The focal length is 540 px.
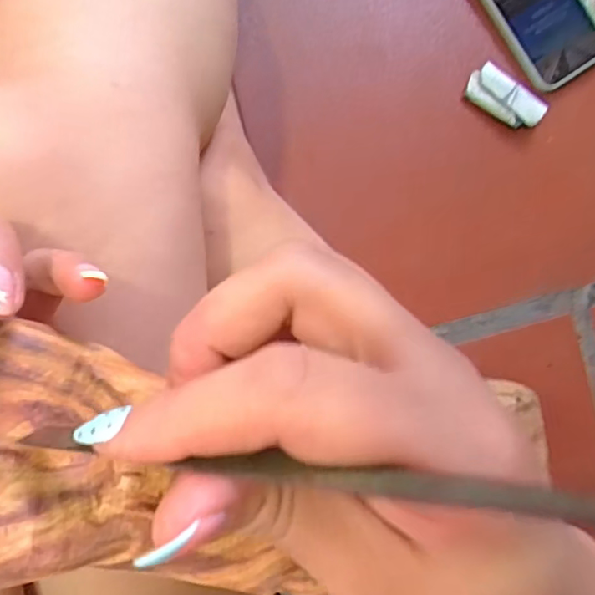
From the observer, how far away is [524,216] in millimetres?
460

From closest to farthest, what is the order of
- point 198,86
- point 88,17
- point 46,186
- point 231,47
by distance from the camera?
1. point 46,186
2. point 88,17
3. point 198,86
4. point 231,47

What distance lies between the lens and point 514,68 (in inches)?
18.24

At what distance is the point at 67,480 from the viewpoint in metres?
0.141

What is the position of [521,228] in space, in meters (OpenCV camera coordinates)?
(0.193, -0.059, 0.461)

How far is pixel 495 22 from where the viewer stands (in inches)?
18.48

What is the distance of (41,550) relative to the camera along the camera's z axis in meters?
0.130

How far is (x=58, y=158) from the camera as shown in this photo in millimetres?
189

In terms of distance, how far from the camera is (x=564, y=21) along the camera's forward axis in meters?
0.468

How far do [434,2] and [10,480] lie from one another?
486mm

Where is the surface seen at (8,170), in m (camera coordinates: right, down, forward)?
(-0.096, -0.042, 0.178)

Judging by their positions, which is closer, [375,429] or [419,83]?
[375,429]

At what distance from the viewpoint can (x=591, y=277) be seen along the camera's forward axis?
469 millimetres

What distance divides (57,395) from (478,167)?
403 millimetres

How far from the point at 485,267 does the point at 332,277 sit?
378mm

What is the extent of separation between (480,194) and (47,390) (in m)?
0.399

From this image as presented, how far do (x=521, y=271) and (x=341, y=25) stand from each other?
0.260m

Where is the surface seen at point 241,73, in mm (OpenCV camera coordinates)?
(-44, -179, 429)

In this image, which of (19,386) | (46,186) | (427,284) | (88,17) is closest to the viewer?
(19,386)

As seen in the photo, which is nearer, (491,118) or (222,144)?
(222,144)

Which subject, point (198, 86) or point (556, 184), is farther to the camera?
point (556, 184)

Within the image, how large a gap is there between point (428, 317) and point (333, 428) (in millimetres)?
364

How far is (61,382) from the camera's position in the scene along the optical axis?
0.145m
